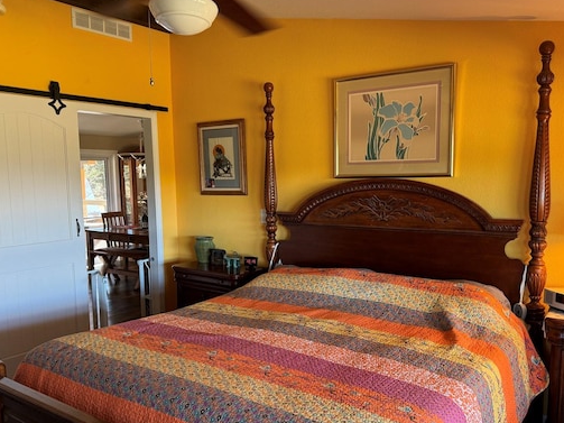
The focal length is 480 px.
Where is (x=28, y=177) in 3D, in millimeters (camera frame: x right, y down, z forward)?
(-1768, -233, 3400)

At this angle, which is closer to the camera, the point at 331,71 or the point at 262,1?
the point at 262,1

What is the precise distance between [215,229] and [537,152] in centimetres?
253

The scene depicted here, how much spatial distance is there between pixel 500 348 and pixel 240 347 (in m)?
1.16

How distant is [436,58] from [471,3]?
53 centimetres

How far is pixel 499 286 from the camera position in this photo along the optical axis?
110 inches

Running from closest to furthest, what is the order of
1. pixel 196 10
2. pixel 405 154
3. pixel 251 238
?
pixel 196 10 < pixel 405 154 < pixel 251 238

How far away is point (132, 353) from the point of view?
6.59 feet

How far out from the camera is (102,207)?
9496 millimetres

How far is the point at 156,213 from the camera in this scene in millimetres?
4259

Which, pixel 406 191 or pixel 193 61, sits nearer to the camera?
pixel 406 191

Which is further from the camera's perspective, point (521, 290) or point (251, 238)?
point (251, 238)

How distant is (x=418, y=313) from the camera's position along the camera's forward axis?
2.50m

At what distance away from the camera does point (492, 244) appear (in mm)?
2815

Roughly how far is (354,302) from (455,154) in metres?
1.10

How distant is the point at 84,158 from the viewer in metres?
8.97

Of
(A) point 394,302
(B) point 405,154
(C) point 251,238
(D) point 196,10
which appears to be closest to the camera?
(D) point 196,10

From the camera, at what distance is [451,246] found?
2.93 metres

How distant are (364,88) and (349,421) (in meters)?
2.36

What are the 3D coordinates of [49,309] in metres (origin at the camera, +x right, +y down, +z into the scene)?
(-1.71, 0.72, 3.55)

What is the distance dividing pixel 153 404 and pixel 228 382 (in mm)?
267

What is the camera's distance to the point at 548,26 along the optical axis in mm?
2678

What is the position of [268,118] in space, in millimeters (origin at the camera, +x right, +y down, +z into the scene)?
(-100, -692, 3657)
